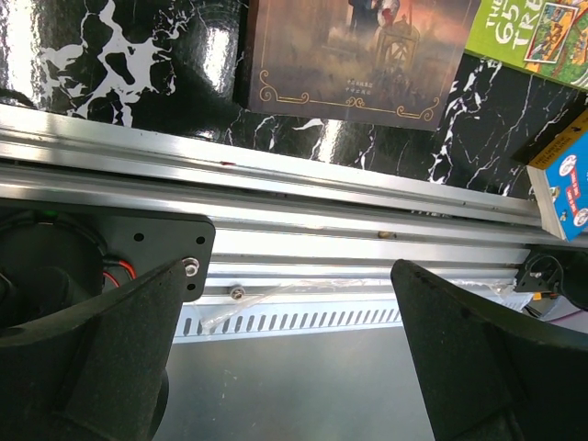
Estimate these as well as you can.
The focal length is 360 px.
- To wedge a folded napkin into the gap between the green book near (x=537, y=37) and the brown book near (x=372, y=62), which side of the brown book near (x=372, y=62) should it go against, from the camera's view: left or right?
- Right
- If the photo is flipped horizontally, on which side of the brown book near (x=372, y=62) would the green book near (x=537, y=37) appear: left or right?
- Left
